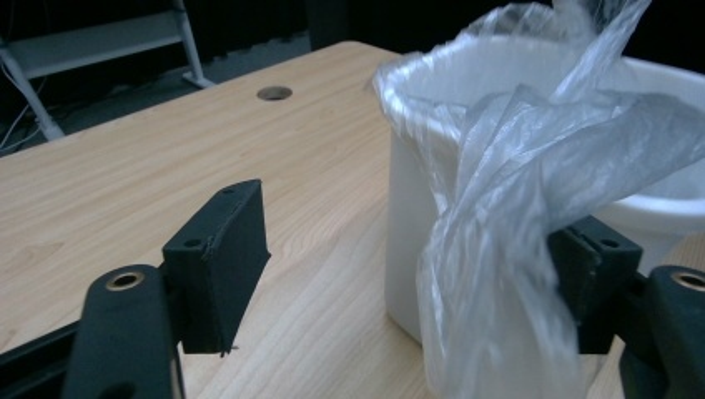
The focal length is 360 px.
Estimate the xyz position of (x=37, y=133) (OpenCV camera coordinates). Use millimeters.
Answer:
(-1438, -302, 1632)

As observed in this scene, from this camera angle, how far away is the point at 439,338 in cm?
8.6

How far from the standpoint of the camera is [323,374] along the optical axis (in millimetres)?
213

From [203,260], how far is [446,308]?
0.181 feet

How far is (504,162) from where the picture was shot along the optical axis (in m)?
0.085

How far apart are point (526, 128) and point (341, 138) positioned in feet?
1.103

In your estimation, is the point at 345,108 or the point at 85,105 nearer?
the point at 345,108

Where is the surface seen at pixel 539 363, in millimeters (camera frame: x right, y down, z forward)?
(39, 34, 75)

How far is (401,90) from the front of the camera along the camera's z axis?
14.4 cm

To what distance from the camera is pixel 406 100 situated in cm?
12.4

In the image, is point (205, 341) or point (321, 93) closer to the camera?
point (205, 341)

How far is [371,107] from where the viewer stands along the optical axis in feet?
1.565

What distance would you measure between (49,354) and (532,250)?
9.3 centimetres

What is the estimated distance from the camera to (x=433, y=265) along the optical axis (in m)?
0.089

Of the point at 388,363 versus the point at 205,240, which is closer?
the point at 205,240

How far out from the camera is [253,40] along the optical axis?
2415mm

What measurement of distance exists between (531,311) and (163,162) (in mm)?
388

